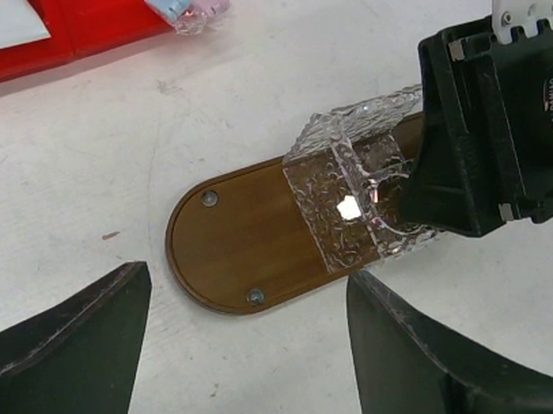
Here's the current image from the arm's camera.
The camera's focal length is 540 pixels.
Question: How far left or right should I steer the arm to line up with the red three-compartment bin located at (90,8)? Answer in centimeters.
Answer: left 12.2cm

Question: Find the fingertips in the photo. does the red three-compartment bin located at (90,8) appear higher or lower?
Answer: higher

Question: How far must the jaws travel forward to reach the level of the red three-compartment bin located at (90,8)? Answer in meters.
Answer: 0.269m

